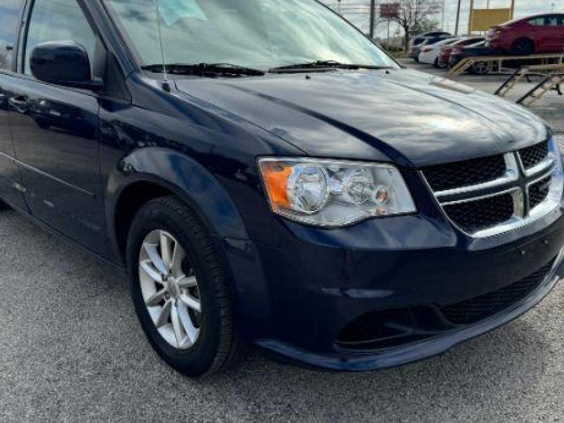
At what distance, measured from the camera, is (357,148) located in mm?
2015

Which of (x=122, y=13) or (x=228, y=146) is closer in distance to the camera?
(x=228, y=146)

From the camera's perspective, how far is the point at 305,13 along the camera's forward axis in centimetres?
360

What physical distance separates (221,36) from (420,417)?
200cm

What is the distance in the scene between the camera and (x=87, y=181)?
2793 millimetres

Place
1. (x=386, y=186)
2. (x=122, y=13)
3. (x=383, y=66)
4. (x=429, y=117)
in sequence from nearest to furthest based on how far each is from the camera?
(x=386, y=186) < (x=429, y=117) < (x=122, y=13) < (x=383, y=66)

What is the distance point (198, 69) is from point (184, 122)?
50cm

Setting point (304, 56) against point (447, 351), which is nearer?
point (447, 351)

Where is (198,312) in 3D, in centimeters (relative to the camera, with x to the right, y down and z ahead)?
(-33, 40, 233)

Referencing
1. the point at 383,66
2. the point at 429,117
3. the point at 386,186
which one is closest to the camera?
the point at 386,186

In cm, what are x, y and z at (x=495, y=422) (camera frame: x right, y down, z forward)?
(79, 78, 220)

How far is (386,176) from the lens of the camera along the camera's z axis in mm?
1983

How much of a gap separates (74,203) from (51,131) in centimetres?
40

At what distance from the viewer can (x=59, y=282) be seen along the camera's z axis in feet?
11.4

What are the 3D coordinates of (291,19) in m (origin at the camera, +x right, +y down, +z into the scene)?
(0.06, -1.14, 3.42)

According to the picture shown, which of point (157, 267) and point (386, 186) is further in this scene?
point (157, 267)

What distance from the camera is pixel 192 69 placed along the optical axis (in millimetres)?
2624

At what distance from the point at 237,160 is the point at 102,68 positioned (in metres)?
1.01

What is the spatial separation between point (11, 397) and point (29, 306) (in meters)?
0.88

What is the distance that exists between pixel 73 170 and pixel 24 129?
2.17 ft

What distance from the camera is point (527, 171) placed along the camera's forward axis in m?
2.35

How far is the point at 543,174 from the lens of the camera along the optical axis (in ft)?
8.13

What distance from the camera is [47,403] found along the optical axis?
232 cm
